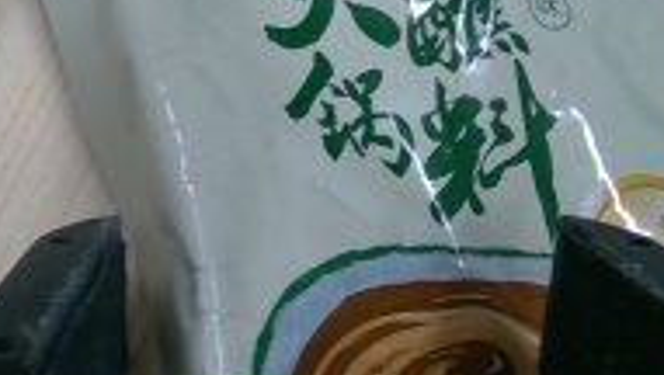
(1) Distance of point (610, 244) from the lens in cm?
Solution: 8.6
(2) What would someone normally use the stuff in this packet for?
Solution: Dipping hot pot food
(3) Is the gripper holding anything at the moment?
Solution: It doesn't clearly hold anything, but its open dark jaws are over a pale packet with green writing.
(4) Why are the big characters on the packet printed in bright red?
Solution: They're actually green
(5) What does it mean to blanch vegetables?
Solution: Boil briefly, then cool quickly
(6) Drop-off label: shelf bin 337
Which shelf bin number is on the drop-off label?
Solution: The drop-off label says shelf bin 337.
